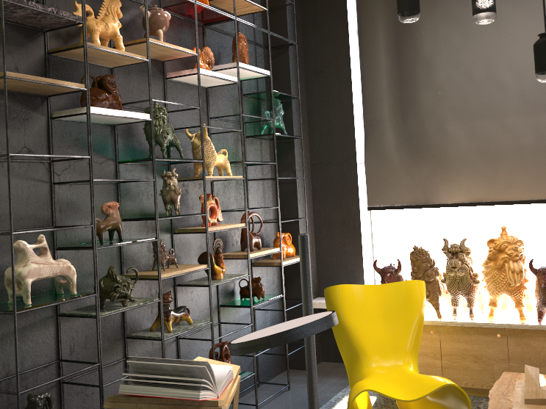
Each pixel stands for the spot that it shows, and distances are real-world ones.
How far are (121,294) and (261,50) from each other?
9.19ft

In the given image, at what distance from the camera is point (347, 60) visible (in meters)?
5.53

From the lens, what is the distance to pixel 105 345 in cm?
364

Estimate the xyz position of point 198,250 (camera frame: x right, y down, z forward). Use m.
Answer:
(-0.51, 0.31, 4.47)

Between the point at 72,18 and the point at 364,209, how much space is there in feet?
10.6

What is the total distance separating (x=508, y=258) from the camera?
4.32m

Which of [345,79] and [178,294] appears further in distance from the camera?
[345,79]

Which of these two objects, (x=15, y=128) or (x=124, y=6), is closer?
(x=15, y=128)

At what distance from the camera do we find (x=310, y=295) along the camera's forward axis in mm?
1184

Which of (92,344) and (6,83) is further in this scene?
(92,344)

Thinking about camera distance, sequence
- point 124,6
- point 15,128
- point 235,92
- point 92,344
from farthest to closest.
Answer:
point 235,92, point 124,6, point 92,344, point 15,128

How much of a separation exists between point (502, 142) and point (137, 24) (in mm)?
2855

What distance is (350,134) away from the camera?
555 centimetres

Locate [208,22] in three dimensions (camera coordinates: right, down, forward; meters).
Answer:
(-0.46, -1.31, 4.60)

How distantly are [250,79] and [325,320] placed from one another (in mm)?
4164

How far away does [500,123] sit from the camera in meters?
4.98

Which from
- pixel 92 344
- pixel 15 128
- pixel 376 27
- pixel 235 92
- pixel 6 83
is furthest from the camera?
pixel 376 27

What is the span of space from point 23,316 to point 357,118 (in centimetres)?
336

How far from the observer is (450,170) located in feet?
16.8

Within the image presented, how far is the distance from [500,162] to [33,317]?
353cm

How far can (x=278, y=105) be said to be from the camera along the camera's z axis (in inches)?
208

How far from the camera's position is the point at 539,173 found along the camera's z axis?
4862 millimetres

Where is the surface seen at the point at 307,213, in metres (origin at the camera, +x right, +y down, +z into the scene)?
(0.30, 0.07, 5.64)
